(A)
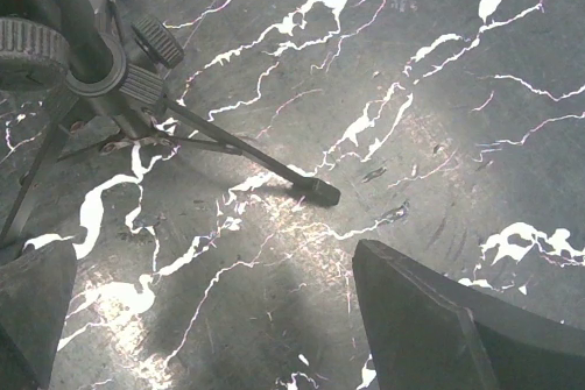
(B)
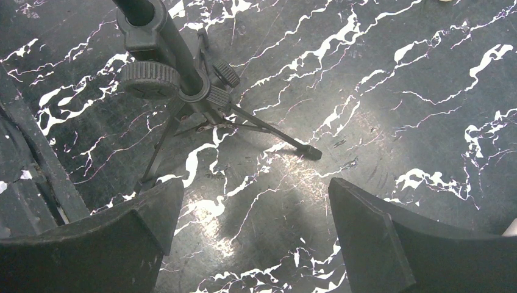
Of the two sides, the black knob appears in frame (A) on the left.
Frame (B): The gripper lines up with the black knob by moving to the left.
